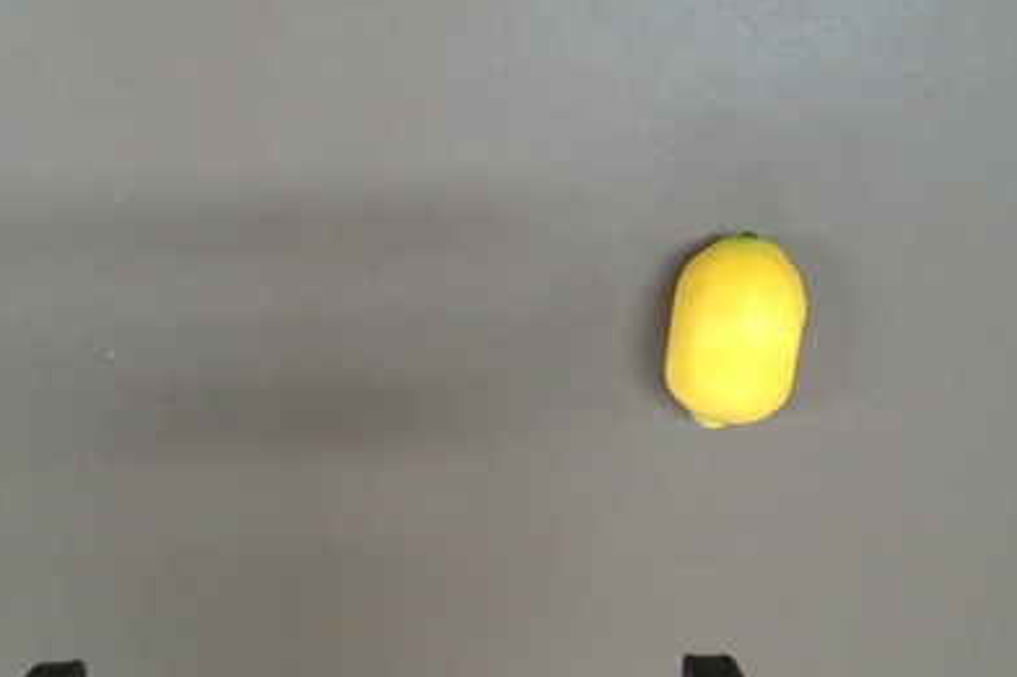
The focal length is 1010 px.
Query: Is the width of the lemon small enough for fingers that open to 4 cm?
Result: no
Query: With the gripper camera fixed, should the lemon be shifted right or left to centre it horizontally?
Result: left
